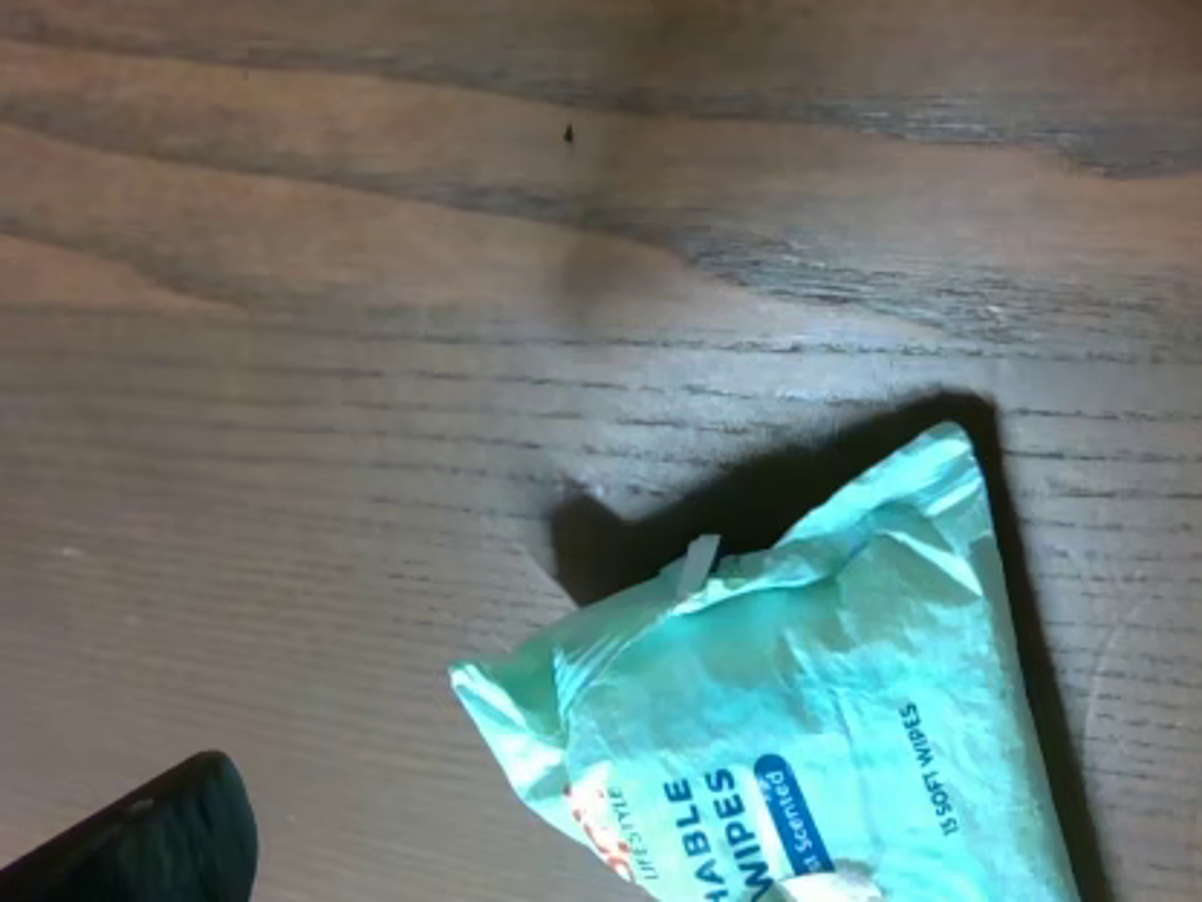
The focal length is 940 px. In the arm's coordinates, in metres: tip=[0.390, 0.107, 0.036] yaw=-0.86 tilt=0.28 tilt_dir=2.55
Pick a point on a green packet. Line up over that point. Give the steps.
Green packet: pixel (758, 727)
Spot straight below the gripper: (757, 649)
Error right in the picture ≈ 0.002 m
Error up in the picture ≈ -0.008 m
Picture right, in the arm's axes = (cos(yaw), sin(yaw)) = (cos(-0.86), sin(-0.86)) = (0.652, -0.758)
Picture up, in the arm's axes = (-sin(yaw), cos(yaw)) = (0.758, 0.652)
Move = error right × picture right + error up × picture up = 0.002 × (0.652, -0.758) + (-0.008) × (0.758, 0.652) = (-0.005, -0.007) m
Target = tip + move = (0.390, 0.107) + (-0.005, -0.007) = (0.385, 0.100) m
Length of the move = √((-0.005)² + (-0.007)²) = 0.009 m
Lined up before the move (within 0.02 m)? 0.009 < 0.02, so yes
